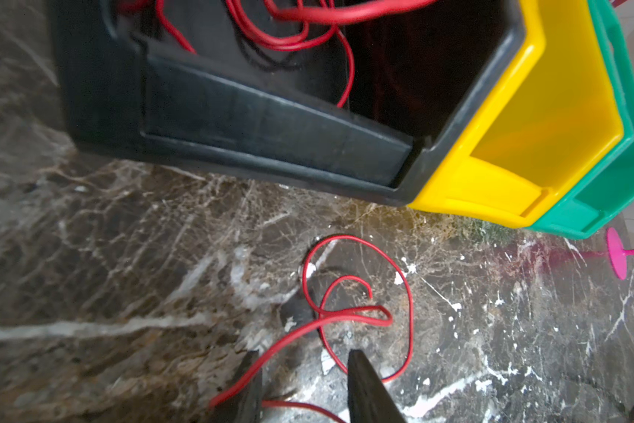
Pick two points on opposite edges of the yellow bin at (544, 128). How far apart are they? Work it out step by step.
Physical span ≈ 12.2 cm
Edge pixels: (488, 221), (593, 28)
Span in the image = √((593 - 488)² + (221 - 28)²) = 220 px
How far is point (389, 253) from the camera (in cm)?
14.6
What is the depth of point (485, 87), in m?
0.086
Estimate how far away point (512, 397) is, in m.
0.185
